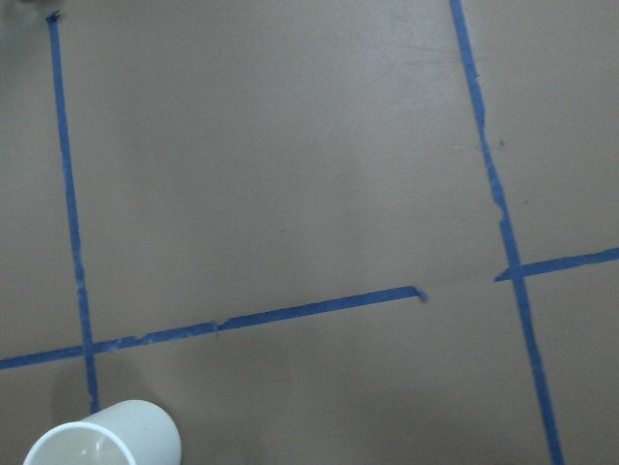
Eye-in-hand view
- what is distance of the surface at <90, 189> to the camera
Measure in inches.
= 17.4
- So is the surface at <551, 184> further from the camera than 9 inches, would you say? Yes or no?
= Yes.
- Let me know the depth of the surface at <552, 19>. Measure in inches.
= 15.8
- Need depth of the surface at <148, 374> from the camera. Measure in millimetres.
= 413
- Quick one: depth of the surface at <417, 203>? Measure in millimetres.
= 399
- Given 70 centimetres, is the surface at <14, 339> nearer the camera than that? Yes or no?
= Yes.
